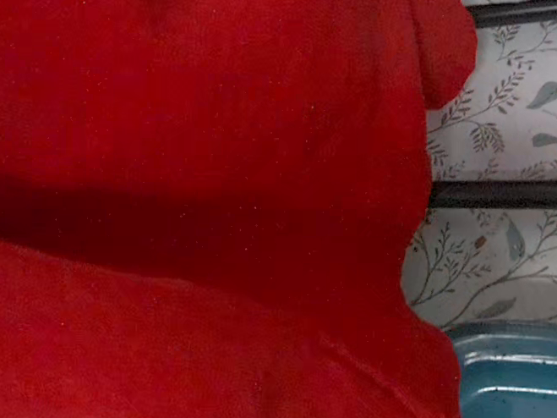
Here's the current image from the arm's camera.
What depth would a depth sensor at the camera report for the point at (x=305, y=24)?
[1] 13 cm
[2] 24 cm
2
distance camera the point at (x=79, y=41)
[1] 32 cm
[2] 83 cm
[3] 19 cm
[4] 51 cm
3
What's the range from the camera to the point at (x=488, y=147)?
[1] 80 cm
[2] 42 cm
2
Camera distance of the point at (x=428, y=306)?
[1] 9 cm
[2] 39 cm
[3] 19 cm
2
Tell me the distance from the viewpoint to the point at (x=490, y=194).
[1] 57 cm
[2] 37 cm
2
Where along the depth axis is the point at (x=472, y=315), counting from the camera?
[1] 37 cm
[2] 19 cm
1
